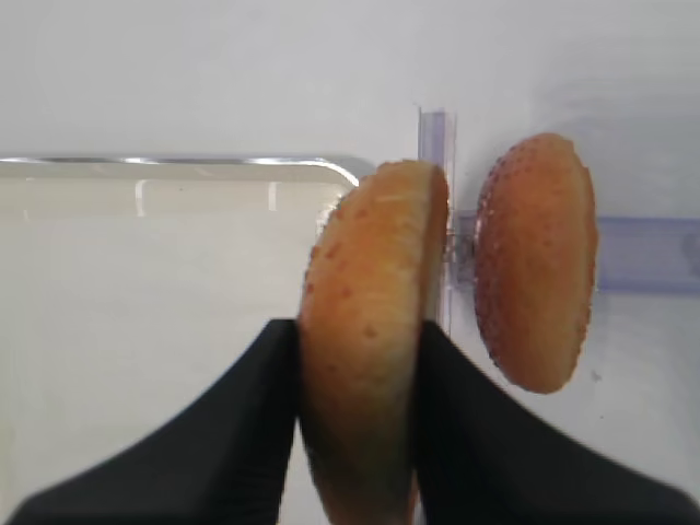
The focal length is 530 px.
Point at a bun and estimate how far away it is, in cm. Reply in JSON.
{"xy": [536, 243], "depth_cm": 16.6}
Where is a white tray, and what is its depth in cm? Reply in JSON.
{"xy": [144, 270], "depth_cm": 29.7}
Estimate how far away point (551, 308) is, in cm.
16.4
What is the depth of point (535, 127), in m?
0.246
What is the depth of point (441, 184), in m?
0.128
